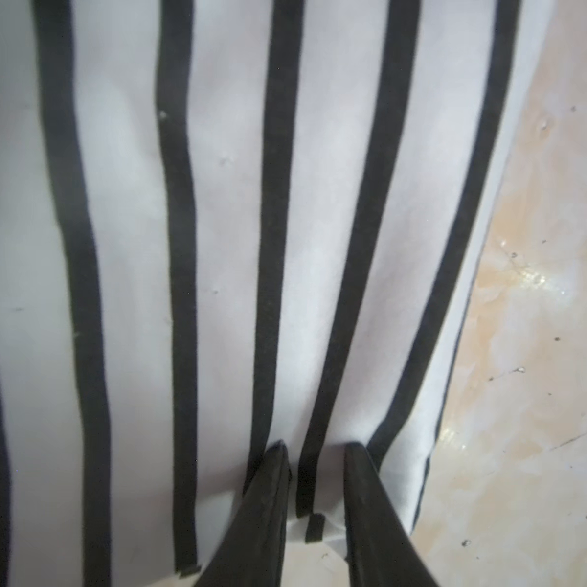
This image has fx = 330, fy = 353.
In which direction and by how much should the end effector translate sideways to align with the striped fabric at (165, 204) in centimeters? Roughly is fine. Count right as positive.
Answer: -3
how far away is the striped fabric at (165, 204) from the camera in this shot
In centimeters, please. Roughly is fine.
Answer: 6
My hand camera: how far up or down to the striped fabric at (165, 204) from my aim in centimeters? Roughly is fine. Positive means up.
Answer: +7
